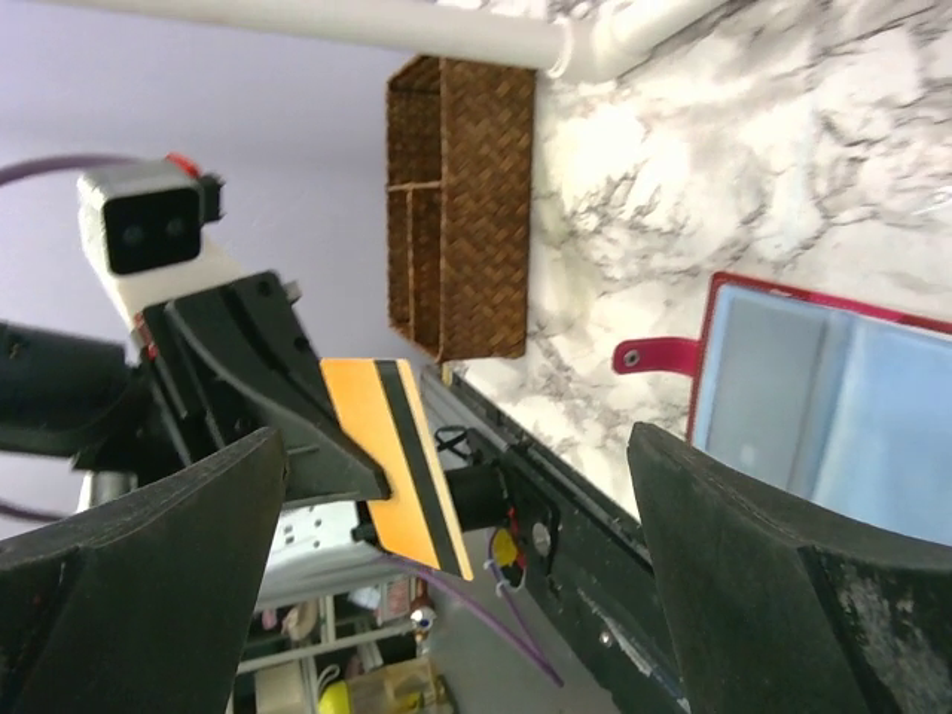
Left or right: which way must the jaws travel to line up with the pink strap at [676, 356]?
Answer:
From what I can see, right.
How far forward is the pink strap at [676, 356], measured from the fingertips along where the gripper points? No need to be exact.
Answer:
13 centimetres.
